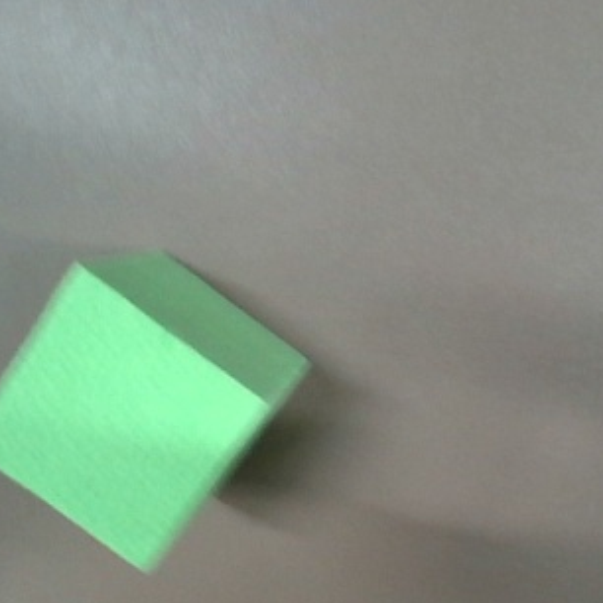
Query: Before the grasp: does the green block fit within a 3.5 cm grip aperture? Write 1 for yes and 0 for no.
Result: 0
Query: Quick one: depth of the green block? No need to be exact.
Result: Estimated at 20 cm.
